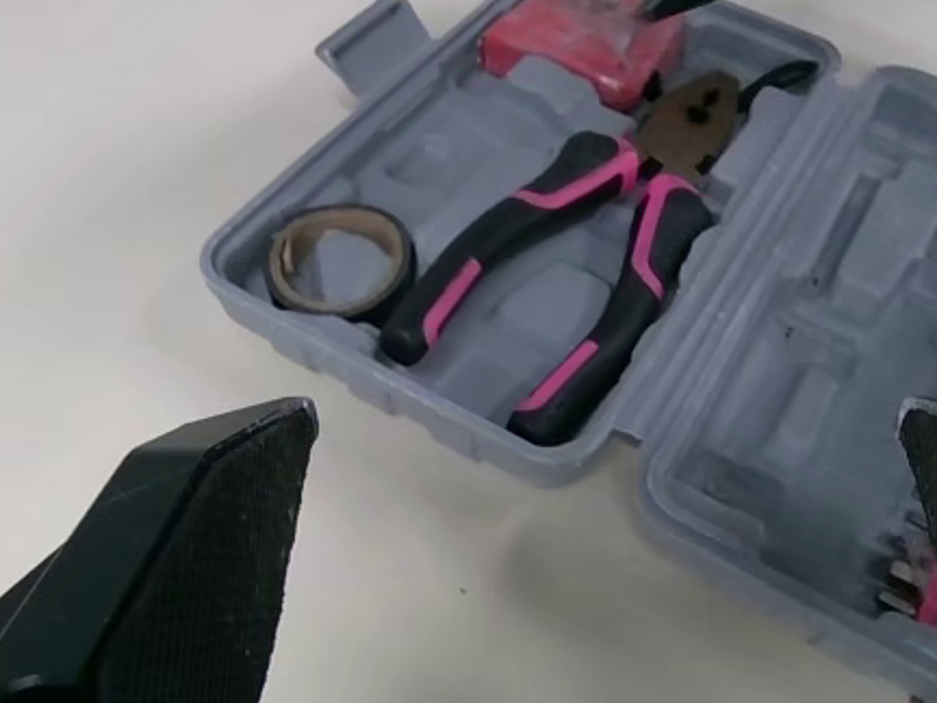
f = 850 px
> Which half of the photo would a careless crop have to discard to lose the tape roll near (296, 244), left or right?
Left.
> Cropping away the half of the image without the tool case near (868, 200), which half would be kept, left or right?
Right.
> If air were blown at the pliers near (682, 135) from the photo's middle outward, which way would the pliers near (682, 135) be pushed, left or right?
Right.
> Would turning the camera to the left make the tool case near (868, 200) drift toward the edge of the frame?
Yes.
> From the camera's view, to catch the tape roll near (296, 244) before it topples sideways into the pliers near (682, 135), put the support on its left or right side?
Right.
